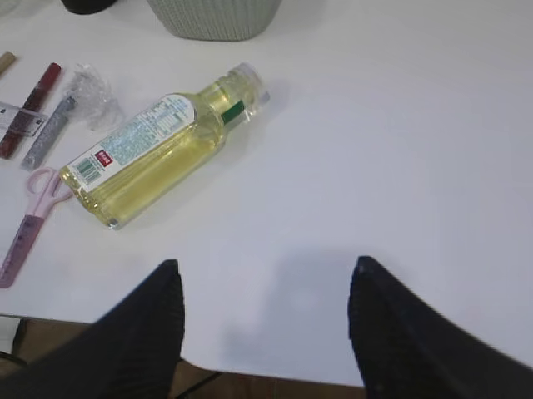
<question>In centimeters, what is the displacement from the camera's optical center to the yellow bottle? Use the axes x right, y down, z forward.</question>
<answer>(-9.2, -3.0, 35.8)</answer>
